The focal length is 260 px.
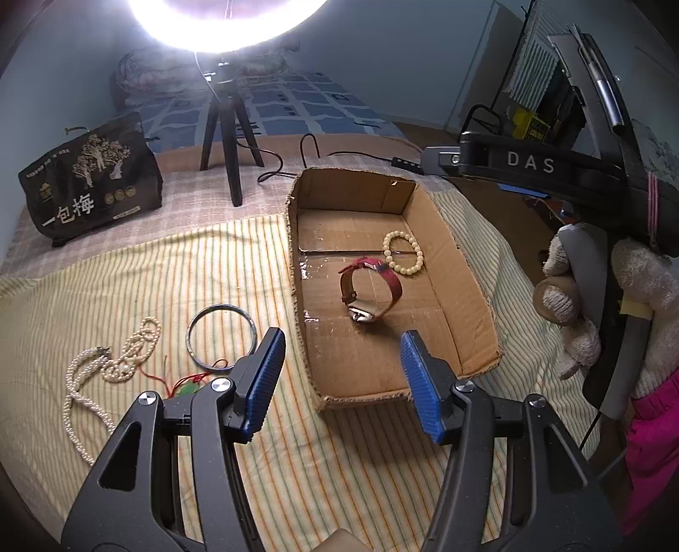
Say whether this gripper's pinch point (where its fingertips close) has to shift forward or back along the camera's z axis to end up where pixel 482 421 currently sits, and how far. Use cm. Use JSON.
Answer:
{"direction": "back", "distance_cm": 7.3}

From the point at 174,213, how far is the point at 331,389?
0.309m

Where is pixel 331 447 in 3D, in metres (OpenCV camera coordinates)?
(-0.007, 0.151, 0.181)

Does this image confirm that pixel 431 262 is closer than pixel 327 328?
No

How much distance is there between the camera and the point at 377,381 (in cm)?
22.0

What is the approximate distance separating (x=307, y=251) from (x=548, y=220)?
1.657m

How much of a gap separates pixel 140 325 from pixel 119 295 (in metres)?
0.054

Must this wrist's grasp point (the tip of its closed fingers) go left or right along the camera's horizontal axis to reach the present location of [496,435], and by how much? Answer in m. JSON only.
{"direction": "right", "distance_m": 0.051}

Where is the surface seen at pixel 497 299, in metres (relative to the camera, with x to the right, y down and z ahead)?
(0.221, 0.044, 0.319)

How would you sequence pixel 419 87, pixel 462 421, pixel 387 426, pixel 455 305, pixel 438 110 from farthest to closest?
pixel 438 110 > pixel 419 87 > pixel 455 305 > pixel 387 426 > pixel 462 421

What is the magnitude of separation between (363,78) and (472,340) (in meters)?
1.774

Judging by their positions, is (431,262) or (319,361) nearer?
(319,361)

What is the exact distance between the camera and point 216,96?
0.265 m

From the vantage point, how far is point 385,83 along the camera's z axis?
146.9 cm

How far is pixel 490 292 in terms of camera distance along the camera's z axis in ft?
1.046

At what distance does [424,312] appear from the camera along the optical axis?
0.277 metres

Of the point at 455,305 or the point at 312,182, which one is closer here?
the point at 455,305

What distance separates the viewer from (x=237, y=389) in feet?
0.243

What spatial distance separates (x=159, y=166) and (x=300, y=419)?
481mm

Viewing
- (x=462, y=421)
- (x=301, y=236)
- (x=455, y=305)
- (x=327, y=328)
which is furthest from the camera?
(x=301, y=236)

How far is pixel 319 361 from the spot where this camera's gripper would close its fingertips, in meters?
0.106

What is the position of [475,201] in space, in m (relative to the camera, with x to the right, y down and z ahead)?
(0.701, -0.343, 1.190)

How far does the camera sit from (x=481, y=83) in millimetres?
1538

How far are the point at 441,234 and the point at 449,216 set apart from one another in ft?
0.436

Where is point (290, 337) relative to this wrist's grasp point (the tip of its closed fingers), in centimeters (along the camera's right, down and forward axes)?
(-4.6, 3.1, 10.6)

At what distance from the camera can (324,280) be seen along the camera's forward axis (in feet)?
0.920

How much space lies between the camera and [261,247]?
0.299 metres
